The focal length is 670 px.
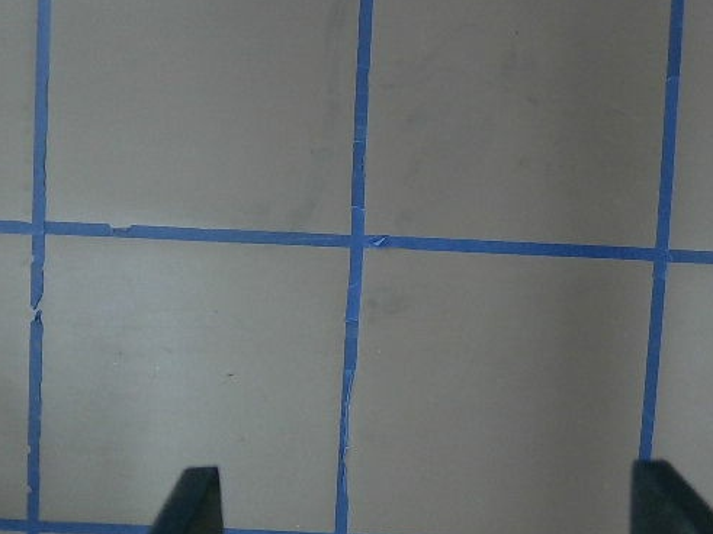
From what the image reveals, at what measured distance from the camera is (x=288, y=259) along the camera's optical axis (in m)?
0.522

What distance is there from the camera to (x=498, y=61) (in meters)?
0.505

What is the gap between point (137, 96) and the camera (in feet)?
1.671

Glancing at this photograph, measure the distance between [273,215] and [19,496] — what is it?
29.9 centimetres

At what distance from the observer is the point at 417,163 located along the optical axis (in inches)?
20.22

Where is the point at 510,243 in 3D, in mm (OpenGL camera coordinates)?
(119, 19, -520)

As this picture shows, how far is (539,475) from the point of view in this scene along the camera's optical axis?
21.19 inches

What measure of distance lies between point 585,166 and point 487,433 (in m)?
0.222

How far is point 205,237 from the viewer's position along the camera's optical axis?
52.0 centimetres

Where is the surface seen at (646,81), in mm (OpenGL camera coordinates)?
(222, 142, -505)

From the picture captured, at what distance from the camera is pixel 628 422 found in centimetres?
53.4

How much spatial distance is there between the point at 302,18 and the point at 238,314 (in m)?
0.231

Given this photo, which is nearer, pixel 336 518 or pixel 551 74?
pixel 551 74

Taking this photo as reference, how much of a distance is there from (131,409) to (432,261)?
0.261 metres

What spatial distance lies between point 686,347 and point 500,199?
18.8 centimetres

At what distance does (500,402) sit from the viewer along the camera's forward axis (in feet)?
1.747

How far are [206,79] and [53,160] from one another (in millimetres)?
133

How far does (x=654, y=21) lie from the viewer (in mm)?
500

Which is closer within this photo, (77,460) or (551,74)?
(551,74)

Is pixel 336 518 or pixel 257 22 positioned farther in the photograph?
pixel 336 518

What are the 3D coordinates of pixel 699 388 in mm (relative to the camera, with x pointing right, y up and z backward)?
(270, -96, -530)
